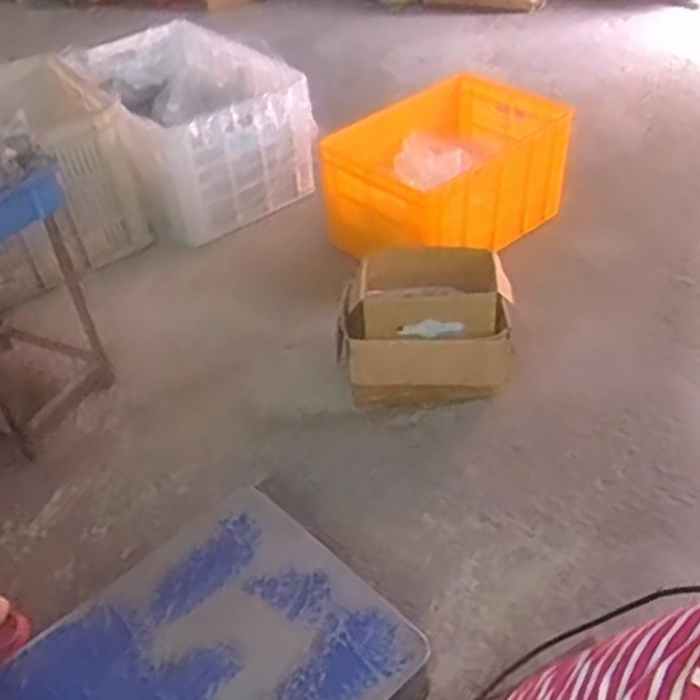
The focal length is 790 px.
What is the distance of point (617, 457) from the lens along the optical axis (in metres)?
1.345

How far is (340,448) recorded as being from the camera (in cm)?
142.5

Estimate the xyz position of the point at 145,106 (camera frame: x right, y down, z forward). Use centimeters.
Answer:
(-58.0, -68.9, 226.4)

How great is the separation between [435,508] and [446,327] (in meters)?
0.313

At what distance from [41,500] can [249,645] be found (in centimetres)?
61.0

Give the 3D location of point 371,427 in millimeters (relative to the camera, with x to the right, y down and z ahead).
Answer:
(40, 142, 1446)

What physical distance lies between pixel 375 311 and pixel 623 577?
1.944ft

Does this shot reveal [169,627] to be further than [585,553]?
No

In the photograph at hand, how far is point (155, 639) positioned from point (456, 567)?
0.461 metres

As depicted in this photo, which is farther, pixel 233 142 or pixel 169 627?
pixel 233 142

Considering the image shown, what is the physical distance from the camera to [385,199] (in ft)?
5.525

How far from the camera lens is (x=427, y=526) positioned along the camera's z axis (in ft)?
4.197

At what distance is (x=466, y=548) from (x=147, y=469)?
577 millimetres

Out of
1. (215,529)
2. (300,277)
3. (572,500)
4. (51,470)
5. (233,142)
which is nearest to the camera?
(215,529)

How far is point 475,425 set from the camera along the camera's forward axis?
1.391 metres

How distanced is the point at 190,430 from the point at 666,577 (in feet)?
2.733

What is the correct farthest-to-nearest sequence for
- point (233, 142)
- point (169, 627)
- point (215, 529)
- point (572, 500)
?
1. point (233, 142)
2. point (572, 500)
3. point (215, 529)
4. point (169, 627)

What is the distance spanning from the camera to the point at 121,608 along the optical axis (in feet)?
3.584

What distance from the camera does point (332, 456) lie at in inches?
55.68

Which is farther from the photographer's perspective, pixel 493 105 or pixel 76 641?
pixel 493 105

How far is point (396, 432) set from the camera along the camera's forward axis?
1.427 meters

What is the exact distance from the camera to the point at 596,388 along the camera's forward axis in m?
1.431

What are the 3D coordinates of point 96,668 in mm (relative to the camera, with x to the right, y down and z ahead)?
(-337, 422, 1029)
